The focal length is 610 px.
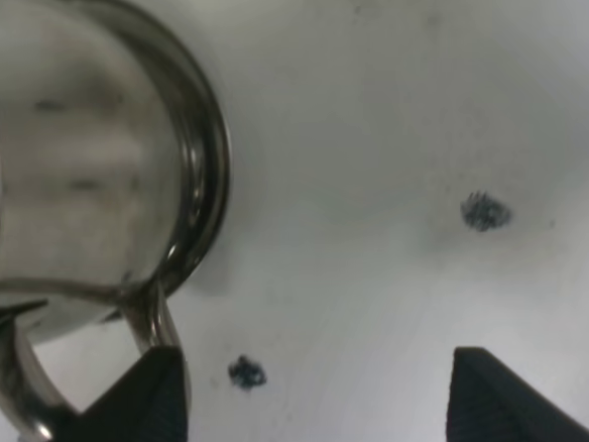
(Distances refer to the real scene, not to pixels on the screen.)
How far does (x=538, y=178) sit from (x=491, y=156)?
0.013 m

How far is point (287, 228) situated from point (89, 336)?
7.2cm

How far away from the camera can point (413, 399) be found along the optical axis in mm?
171

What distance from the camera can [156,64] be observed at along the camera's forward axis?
174 mm

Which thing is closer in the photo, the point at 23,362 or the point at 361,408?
the point at 23,362

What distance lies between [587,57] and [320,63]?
2.64 inches

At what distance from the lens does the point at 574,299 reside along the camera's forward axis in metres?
0.159

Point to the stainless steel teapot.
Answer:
(86, 167)

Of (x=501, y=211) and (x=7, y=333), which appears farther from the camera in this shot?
(x=501, y=211)

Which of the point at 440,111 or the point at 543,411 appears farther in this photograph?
the point at 440,111

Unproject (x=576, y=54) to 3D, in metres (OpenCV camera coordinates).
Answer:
(0.070, -0.041, 0.153)

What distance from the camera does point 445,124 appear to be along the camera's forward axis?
161 millimetres

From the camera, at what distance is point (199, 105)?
0.173m

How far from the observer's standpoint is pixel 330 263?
172mm

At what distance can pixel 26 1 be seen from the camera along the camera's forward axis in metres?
0.170

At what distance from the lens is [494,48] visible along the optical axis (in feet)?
0.515

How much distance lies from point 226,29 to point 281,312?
0.081 m

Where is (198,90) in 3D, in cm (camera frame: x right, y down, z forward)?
(-2.7, -3.7, 17.3)
